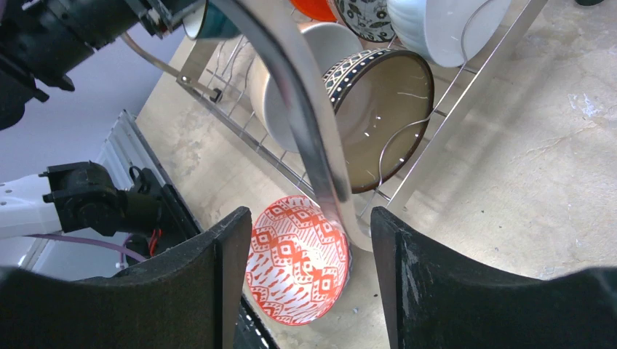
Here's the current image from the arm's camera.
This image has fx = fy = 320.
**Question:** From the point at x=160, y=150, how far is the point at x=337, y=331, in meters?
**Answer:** Approximately 0.440 m

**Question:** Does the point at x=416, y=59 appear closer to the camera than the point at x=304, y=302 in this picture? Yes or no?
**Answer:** Yes

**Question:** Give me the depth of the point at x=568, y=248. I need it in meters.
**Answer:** Approximately 0.230 m

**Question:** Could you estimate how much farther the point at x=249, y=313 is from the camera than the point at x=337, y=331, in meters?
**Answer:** Approximately 0.063 m

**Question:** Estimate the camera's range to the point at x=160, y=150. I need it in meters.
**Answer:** Approximately 0.564 m

